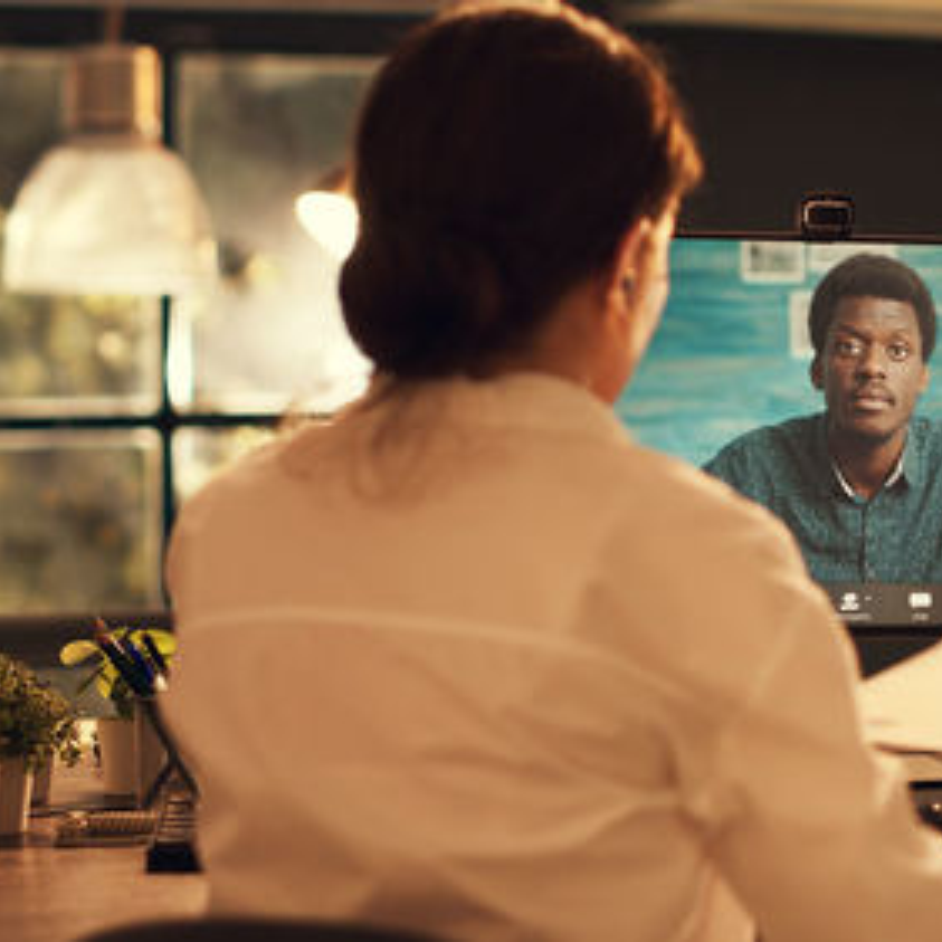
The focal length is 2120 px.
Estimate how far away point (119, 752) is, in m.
1.99
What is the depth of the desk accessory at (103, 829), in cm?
181.3
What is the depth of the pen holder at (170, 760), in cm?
193.8
